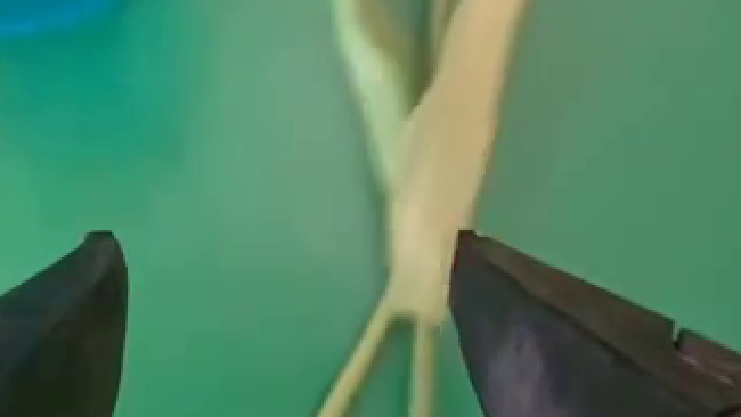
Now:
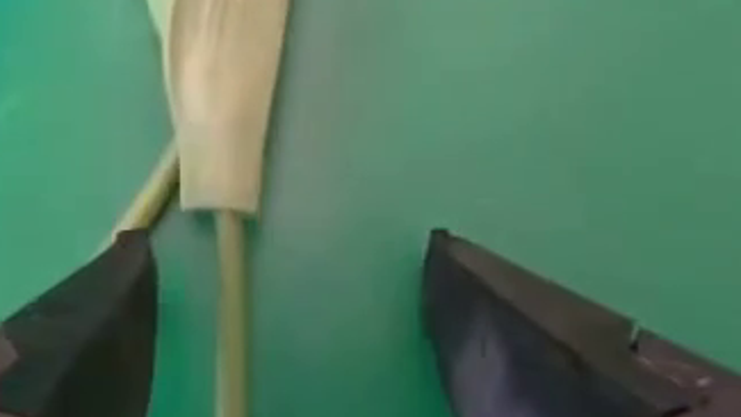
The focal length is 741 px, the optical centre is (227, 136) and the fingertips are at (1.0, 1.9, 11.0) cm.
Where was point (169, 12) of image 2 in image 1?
[401, 172]
